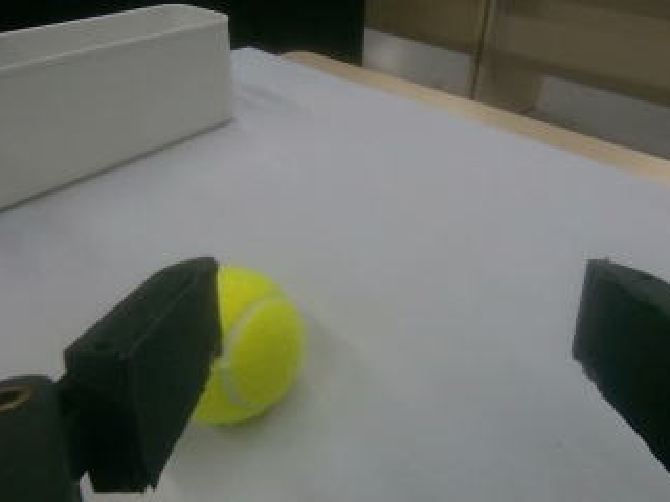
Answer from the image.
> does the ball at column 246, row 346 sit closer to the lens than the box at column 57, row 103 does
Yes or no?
yes
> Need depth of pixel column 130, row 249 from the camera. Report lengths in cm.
Around 31.0 cm.
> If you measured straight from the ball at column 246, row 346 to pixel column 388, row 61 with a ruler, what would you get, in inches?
It comes to 118.7 in.
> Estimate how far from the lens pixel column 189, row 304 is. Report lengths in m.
It's 0.080 m away.
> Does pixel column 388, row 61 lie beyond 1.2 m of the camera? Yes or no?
yes
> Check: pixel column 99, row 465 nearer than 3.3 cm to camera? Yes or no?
no
